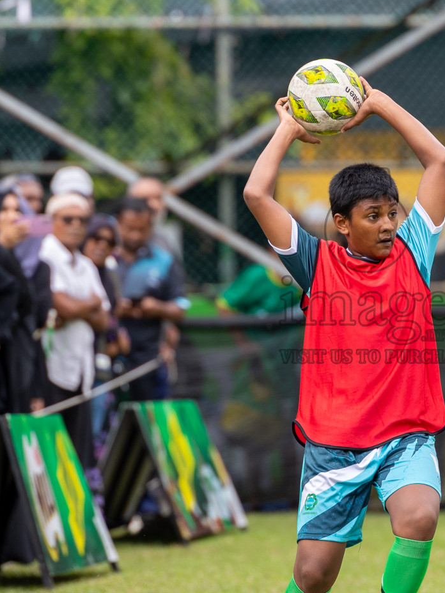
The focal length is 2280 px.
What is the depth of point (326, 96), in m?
8.922
